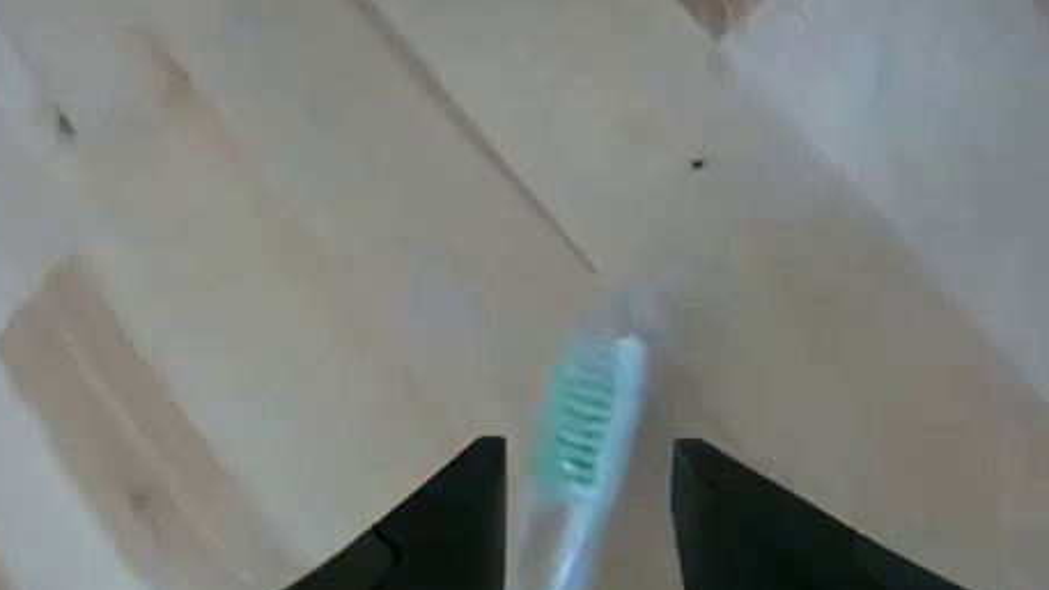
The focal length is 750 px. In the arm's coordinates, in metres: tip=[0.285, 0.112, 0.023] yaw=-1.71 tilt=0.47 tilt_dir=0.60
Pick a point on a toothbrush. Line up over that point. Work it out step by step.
Toothbrush: pixel (597, 384)
Where the gripper would land: (630, 434)
Offset right in the picture: about -0.006 m
Offset up in the picture: about 0.009 m
Picture right, in the arm's axes = (cos(yaw), sin(yaw)) = (cos(-1.71), sin(-1.71)) = (-0.139, -0.990)
Picture up, in the arm's axes = (-sin(yaw), cos(yaw)) = (0.990, -0.139)
Move = offset right * picture right + offset up * picture up = -0.006 * (-0.139, -0.990) + 0.009 * (0.990, -0.139) = (0.010, 0.005) m
New position = tip + move = (0.285, 0.112) + (0.010, 0.005) = (0.295, 0.117) m
Distance to move = sqrt(0.010^2 + 0.005^2) = 0.011 m
Lined up to begin with (within 0.02 m)? 0.011 < 0.02, so yes
